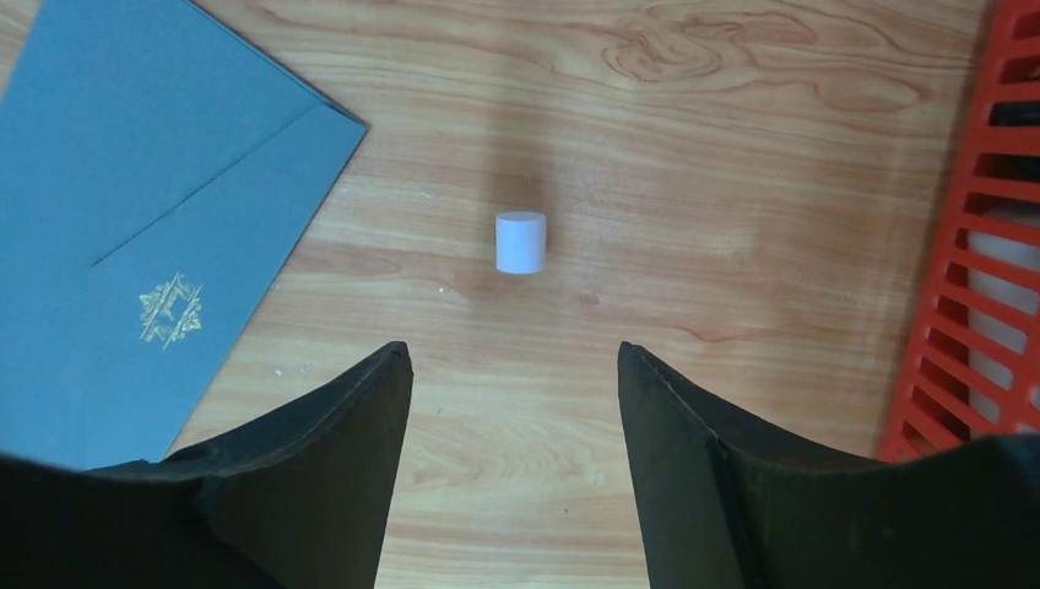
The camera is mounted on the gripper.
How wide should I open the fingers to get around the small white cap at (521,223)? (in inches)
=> 0.7 inches
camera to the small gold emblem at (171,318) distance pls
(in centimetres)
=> It's about 21.9 centimetres away.
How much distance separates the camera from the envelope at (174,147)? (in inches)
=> It's 7.8 inches away.
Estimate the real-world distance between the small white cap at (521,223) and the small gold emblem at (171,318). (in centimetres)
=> That's roughly 15.3 centimetres.
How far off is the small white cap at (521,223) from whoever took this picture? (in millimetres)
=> I'd estimate 199 millimetres.
